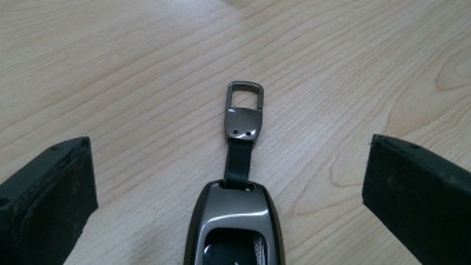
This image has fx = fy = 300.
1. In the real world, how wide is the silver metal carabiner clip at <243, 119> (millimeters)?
19 millimeters
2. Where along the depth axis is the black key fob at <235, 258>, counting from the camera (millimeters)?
124 millimeters
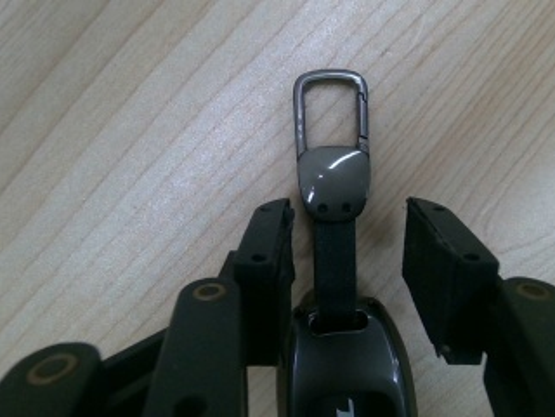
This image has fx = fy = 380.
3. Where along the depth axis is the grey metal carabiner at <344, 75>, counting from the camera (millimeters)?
105 millimeters
